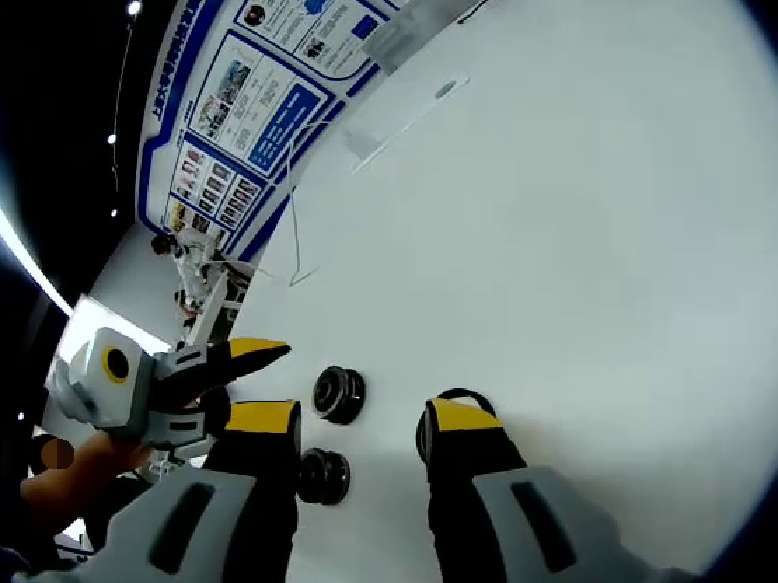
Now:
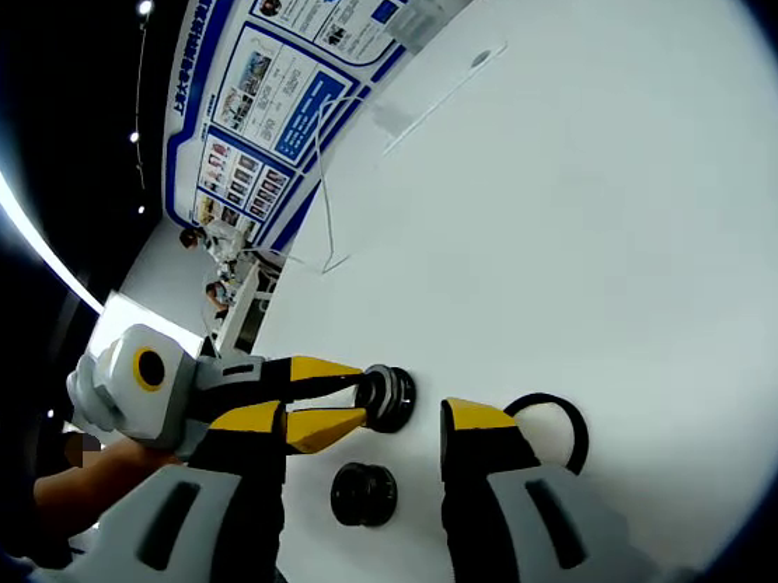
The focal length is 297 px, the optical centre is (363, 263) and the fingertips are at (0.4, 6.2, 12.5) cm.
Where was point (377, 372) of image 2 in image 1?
[333, 372]
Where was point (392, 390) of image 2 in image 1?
[345, 387]
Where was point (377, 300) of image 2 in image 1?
[337, 312]
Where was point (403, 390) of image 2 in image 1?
[353, 388]
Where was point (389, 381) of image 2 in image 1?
[342, 380]
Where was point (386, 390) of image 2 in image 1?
[339, 387]
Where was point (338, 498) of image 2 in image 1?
[300, 478]
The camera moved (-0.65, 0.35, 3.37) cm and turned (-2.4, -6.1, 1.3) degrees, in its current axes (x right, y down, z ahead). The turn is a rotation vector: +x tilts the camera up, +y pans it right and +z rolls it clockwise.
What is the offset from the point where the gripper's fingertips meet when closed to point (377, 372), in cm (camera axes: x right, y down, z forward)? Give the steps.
Same point in image 1: (333, 372)
Lens distortion: too large to triangulate
Estimated depth ≈ 17.3 cm
Right of the camera ≈ 0.9 cm
Down from the camera ≈ 6.6 cm
From the fingertips = (right, down, depth) − fingertips = (0.9, 6.6, 17.3) − (0.4, 6.2, 12.5) = (0.5, 0.4, 4.8) cm
Would the fingertips close on that exact spot? no
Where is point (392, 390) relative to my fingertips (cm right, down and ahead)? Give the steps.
Same point in image 1: (345, 387)
Lens distortion: small
Corrected for the turn = (345, 387) rotated by (2.4, 6.1, -1.3) degrees = (379, 373)
Disparity in y = 373 − 390 = -17 px
Pixels from centre = 373 − 263 = 110 px
Depth = (focal length × move down − pixels from centre × move ahead) / disparity = (297 × 0.35 − 110 × 3.37) / (-17) = (103.95 − 370.7) / (-17) = -266.75 / (-17) = 15.7 cm
Right of the camera ≈ 1.7 cm
Down from the camera ≈ 7.2 cm
From the fingertips = (right, down, depth) − fingertips = (1.7, 7.2, 15.7) − (0.4, 6.2, 12.5) = (1.3, 1.0, 3.2) cm
Would the fingertips close on that exact spot? no
